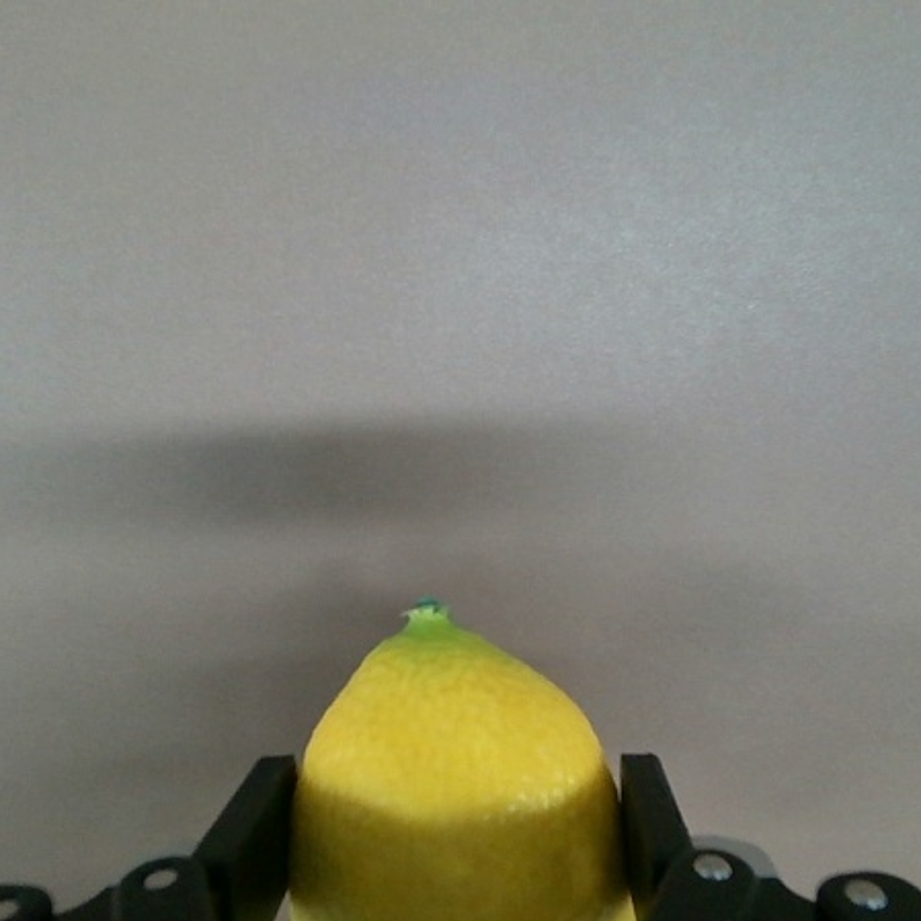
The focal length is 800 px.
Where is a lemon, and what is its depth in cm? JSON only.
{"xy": [458, 821], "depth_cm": 12.0}
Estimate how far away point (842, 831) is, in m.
0.229
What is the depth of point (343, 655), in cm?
22.0
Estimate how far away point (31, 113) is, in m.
0.196
